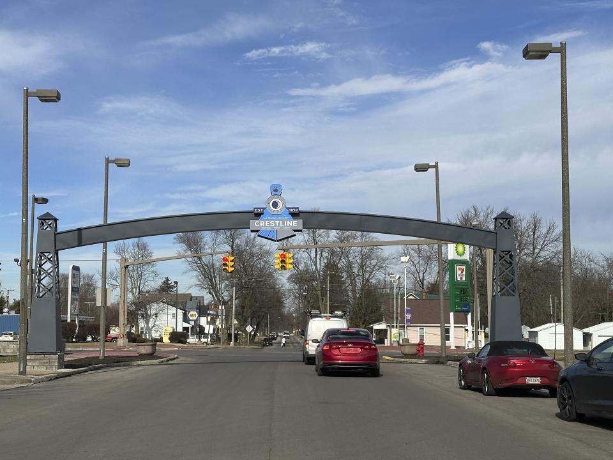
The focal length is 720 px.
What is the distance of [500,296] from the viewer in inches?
1057

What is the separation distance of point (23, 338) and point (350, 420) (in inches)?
573

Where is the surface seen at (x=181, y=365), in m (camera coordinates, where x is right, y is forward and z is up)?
(-5.55, 32.03, -5.97)

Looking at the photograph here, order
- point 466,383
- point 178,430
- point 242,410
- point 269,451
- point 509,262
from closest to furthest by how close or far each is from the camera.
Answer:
point 269,451 < point 178,430 < point 242,410 < point 466,383 < point 509,262

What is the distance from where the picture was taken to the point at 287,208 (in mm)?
29812

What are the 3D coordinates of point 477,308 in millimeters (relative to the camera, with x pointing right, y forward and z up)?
(12287, 51938, -5606)

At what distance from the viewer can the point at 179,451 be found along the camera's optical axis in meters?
9.12

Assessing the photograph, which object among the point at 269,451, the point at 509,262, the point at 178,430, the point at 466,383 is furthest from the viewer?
the point at 509,262

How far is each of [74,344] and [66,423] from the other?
58400 millimetres

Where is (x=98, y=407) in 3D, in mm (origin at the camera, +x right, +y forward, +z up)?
(-4066, 14133, -3468)

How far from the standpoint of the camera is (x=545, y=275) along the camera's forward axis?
224 ft

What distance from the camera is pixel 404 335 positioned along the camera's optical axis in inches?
2731

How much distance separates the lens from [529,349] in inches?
662

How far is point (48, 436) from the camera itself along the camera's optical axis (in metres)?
10.5

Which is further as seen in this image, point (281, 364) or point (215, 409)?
point (281, 364)

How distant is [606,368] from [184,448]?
6.49 m

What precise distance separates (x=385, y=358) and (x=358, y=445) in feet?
98.6

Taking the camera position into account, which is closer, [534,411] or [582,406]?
[582,406]

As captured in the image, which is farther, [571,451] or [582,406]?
[582,406]

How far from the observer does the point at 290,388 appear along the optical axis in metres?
18.4

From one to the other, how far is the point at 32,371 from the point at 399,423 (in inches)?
658

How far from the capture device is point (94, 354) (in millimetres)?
42188

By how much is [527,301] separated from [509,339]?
159 feet
